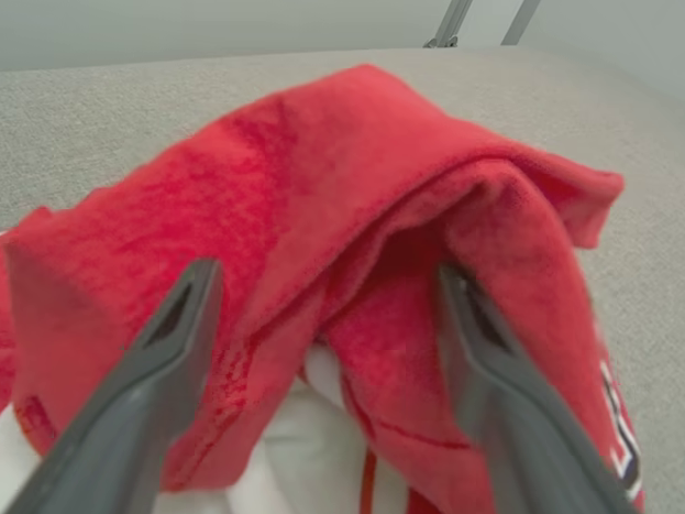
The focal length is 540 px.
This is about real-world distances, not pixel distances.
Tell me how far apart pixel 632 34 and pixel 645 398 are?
2.884 ft

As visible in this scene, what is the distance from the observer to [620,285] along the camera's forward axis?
1.148 feet

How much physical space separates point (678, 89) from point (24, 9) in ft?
3.22

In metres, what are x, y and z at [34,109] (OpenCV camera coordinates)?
(-0.193, -0.092, 0.325)

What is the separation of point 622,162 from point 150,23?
572mm

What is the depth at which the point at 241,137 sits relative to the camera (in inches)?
4.68

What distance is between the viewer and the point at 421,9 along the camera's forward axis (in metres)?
1.00

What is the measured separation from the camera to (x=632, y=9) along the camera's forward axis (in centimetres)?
92.6

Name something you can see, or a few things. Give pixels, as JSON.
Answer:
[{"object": "clothing", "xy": [313, 177]}]

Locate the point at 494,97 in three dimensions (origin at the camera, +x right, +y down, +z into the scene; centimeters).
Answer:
(16.2, -17.2, 57.5)

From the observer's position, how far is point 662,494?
0.24 m

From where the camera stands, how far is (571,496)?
0.209 ft

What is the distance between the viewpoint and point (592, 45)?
99.2cm

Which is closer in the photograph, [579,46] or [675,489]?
[675,489]

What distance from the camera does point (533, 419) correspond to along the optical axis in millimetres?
73

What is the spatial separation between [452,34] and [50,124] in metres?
0.96
